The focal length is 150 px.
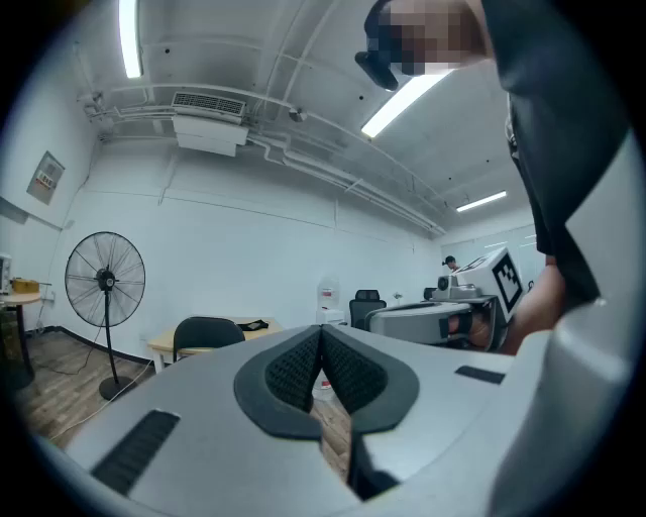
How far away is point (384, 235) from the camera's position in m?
3.35

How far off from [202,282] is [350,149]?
3.34 metres

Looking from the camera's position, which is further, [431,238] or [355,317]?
[431,238]

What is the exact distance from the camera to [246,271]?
1890 mm

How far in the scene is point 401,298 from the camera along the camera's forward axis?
10.211ft

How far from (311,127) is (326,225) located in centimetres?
172.3

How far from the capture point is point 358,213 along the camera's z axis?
10.065 feet

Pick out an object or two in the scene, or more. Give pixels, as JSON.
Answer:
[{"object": "desk", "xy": [162, 345]}]

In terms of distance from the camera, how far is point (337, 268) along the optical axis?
101.23 inches

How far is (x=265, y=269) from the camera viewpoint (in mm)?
2016

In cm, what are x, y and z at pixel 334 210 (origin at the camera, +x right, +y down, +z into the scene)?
(23.3, -83.4, 276.5)

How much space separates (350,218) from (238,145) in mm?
2271

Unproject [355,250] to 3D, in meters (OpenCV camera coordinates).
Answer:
(0.636, -0.082, 2.829)

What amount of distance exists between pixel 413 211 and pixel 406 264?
1.32 metres

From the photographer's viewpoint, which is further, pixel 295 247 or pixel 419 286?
pixel 419 286

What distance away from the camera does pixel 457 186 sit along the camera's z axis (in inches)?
129.95

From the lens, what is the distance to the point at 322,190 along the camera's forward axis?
272.5 cm

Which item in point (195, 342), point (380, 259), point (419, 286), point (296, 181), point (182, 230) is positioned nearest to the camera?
point (195, 342)
